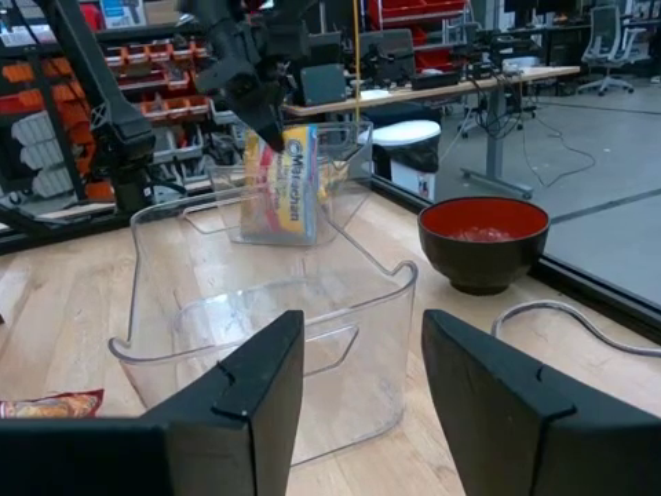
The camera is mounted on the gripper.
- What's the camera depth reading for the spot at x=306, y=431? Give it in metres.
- around 0.260 m
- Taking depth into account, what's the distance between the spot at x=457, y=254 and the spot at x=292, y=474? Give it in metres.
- around 0.220 m
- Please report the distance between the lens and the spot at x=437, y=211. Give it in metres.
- around 0.453 m
